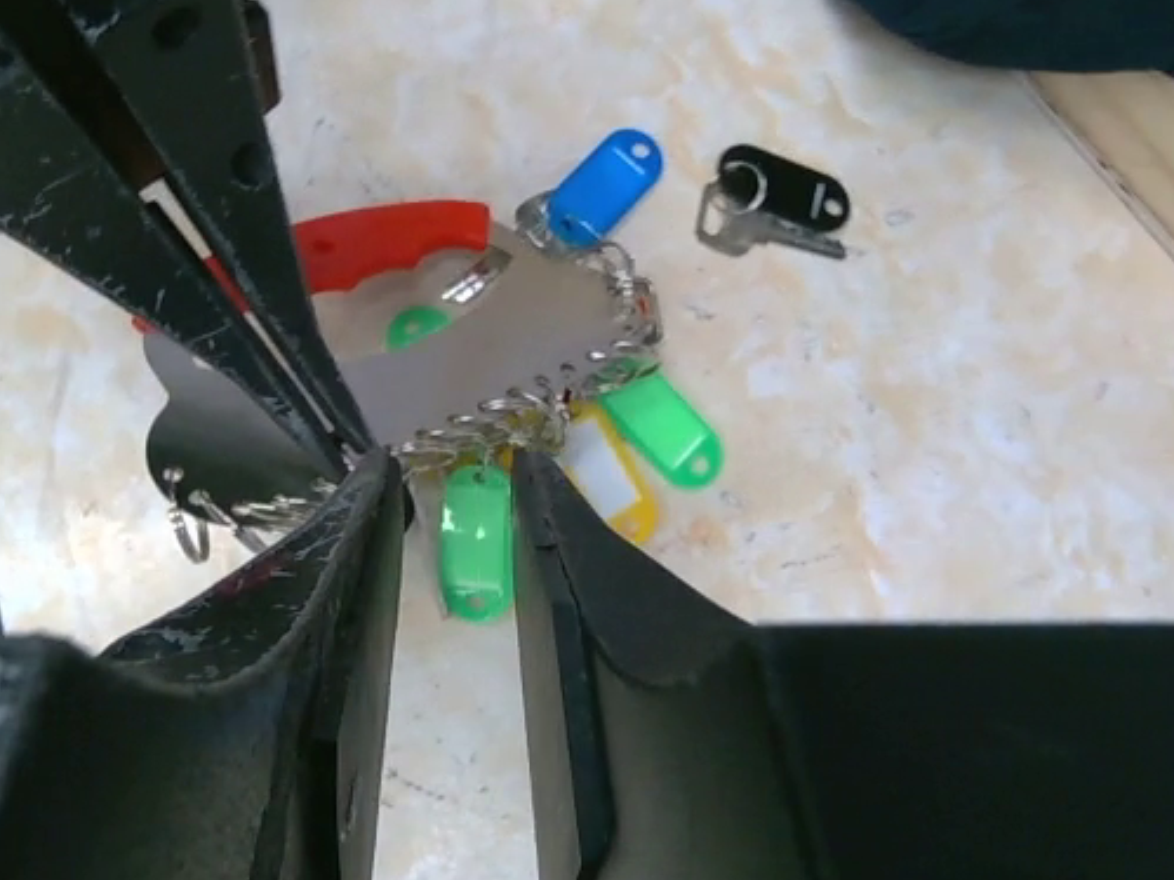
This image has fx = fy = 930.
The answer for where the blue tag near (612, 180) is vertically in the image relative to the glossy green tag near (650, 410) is up.
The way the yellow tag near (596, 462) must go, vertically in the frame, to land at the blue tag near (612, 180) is up.
